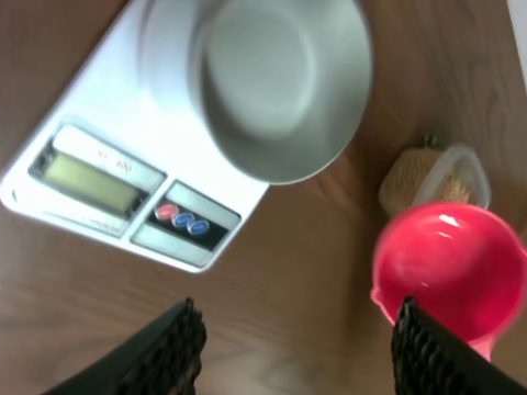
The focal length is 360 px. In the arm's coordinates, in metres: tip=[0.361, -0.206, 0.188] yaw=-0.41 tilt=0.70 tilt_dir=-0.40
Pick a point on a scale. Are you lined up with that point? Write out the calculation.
Scale: at (121, 175)
Spot straight below the gripper: (115, 154)
Gap right in the image ≈ 0.001 m
Gap up in the image ≈ -0.014 m
Image right, in the arm's axes = (cos(yaw), sin(yaw)) = (cos(-0.41), sin(-0.41)) = (0.917, -0.399)
Image up, in the arm's axes = (-sin(yaw), cos(yaw)) = (0.399, 0.917)
Move = gap right * image right + gap up * image up = 0.001 * (0.917, -0.399) + (-0.014) * (0.399, 0.917) = (-0.005, -0.013) m
Target = tip + move = (0.361, -0.206) + (-0.005, -0.013) = (0.356, -0.219) m
Length of the move = sqrt((-0.005)^2 + (-0.013)^2) = 0.014 m
Lined up (within 0.02 m)? 0.014 < 0.02, so yes
